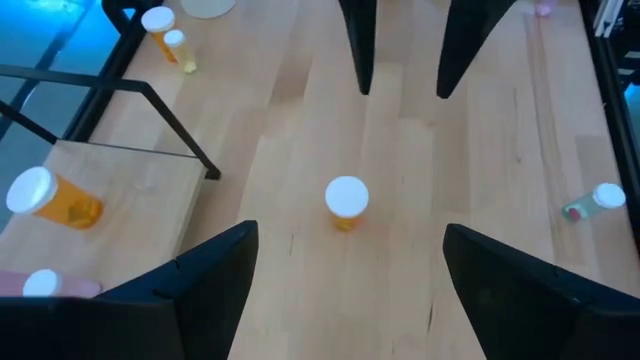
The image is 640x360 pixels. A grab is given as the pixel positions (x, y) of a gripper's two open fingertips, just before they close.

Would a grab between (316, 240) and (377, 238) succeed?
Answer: No

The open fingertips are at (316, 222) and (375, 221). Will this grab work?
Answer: Yes

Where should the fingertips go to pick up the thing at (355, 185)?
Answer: [[316, 204], [374, 210]]

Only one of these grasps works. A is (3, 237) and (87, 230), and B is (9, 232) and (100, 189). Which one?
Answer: B

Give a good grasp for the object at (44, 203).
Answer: [[30, 231], [77, 173]]

